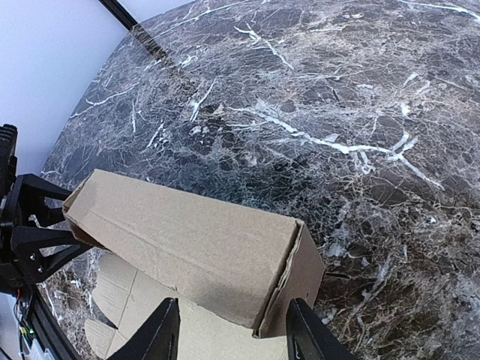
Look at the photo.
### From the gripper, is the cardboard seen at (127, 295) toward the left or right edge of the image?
left

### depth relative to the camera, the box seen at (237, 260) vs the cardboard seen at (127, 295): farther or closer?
closer

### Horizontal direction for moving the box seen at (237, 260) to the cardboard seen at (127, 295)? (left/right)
left

